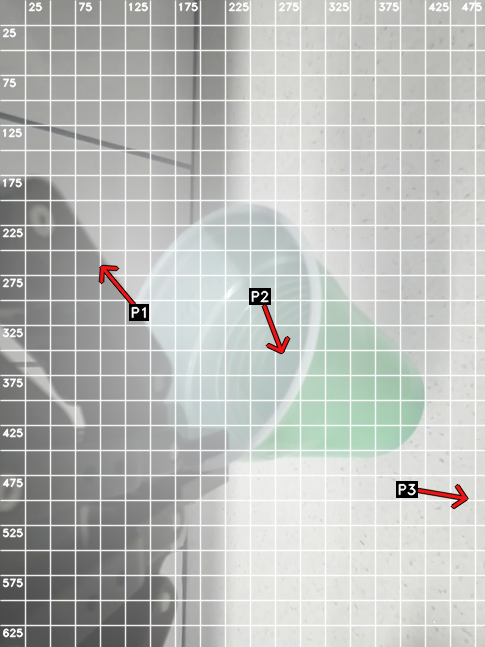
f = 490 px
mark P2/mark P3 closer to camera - Mark P2.
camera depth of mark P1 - 0.103 meters.
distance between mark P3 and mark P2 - 0.164 meters.
